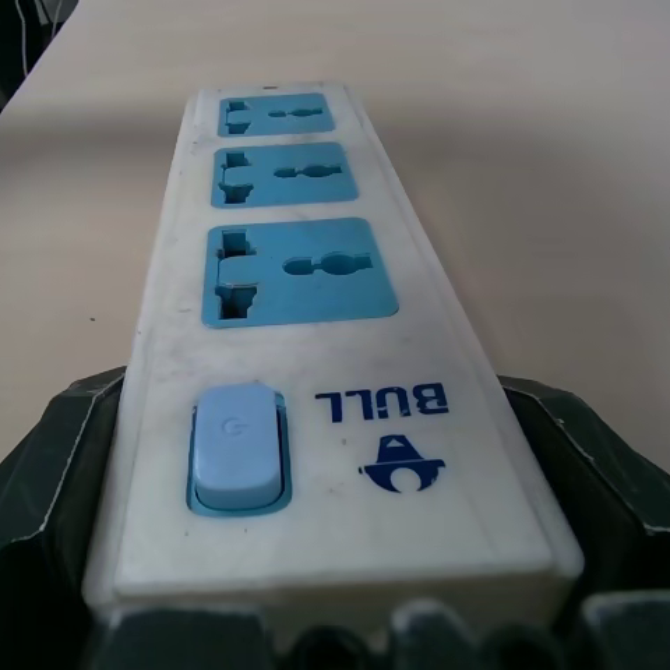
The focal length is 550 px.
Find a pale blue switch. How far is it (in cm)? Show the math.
Location: (235, 448)
Edges: (193, 446), (279, 446)
Apparent size = 279 − 193 = 86 px
Real size ≈ 1.1 cm
Distance = focal length × real size / apparent size = 550 × 1.1 / 86 = 7.0 cm
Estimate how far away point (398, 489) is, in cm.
6.5
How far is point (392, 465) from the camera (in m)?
0.07
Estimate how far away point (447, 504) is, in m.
0.06
